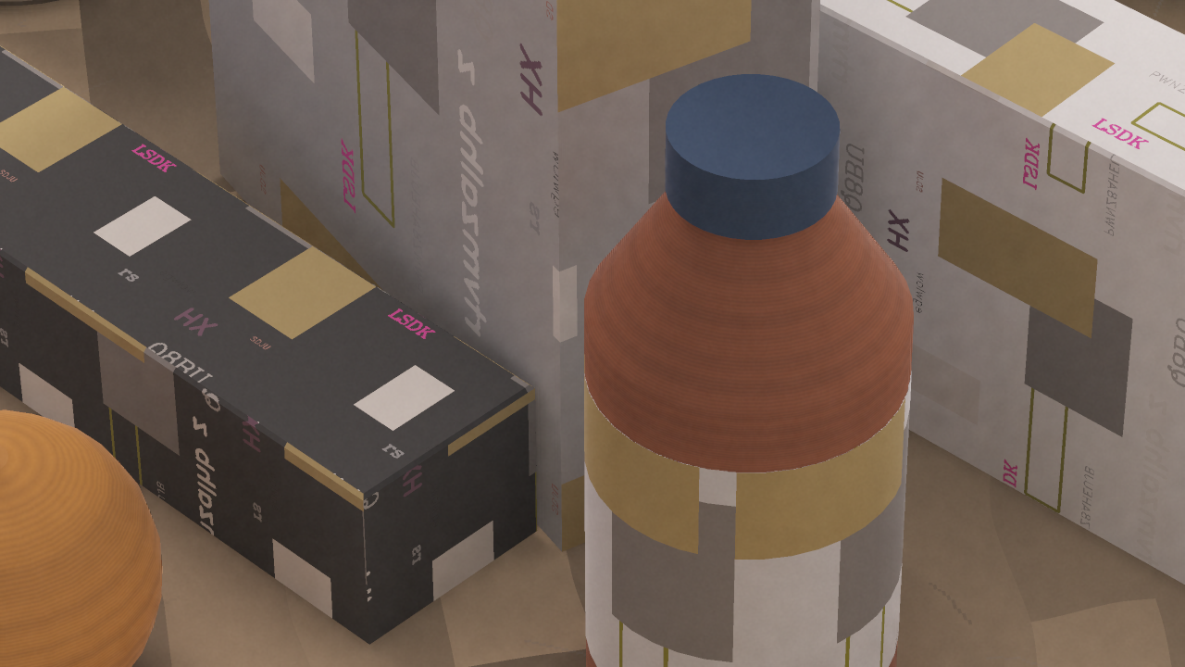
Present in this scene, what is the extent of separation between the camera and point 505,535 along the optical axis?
95.0 cm

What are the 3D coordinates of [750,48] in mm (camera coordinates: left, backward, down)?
(-29, -902, -52)

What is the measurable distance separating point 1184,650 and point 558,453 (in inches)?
4.92

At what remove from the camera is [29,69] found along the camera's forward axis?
39.82 inches

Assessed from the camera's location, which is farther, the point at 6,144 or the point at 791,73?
the point at 6,144

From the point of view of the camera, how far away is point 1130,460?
3.078 ft

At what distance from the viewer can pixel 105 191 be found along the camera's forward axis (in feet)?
3.216

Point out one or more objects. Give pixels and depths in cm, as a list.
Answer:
- bottle [746, 403]: 84.4 cm

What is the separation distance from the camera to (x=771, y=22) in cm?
90.1

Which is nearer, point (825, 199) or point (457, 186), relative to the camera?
point (825, 199)

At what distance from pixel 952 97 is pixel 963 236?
3.1 centimetres

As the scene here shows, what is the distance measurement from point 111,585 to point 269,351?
7.2 cm

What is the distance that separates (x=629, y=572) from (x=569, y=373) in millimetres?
59

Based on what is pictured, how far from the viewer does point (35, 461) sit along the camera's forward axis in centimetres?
89.1

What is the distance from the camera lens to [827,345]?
846 millimetres

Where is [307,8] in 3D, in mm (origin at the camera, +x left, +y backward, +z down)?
(56, -971, -64)

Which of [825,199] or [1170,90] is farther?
[1170,90]

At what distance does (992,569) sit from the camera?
3.117 ft
